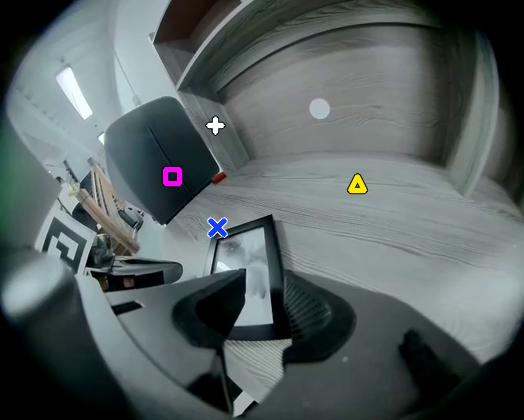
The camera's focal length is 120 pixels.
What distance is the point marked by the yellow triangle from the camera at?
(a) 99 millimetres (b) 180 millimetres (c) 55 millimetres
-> b
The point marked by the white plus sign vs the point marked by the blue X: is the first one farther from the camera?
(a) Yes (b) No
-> a
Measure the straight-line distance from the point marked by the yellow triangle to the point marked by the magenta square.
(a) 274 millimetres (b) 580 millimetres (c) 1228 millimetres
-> b
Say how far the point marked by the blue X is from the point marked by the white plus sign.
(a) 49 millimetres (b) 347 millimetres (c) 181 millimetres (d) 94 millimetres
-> b
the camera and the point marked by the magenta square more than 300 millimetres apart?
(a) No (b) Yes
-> b
